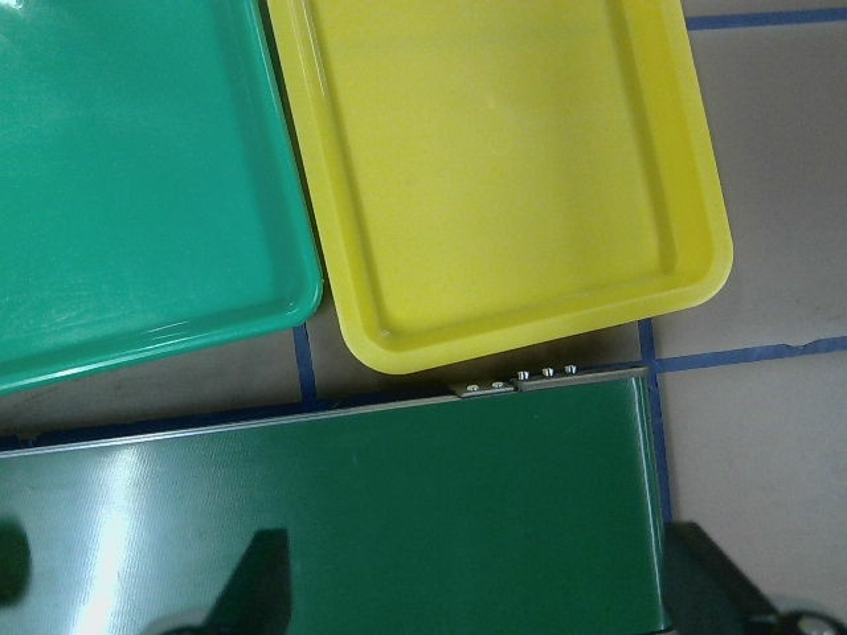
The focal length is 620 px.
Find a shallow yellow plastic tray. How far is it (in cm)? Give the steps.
Position in the image: (510, 159)
Edge pixels: (311, 192), (702, 105)
Apparent size = √((702 − 311)² + (192 − 105)²) = 401 px
True size ≈ 25.9 cm
Depth = focal length × true size ÷ apparent size = 620 × 25.9 ÷ 401 = 40.0 cm
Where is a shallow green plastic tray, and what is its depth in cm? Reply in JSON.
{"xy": [156, 234], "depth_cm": 40.3}
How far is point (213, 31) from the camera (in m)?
0.405
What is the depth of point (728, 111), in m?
0.435
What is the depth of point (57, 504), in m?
0.335
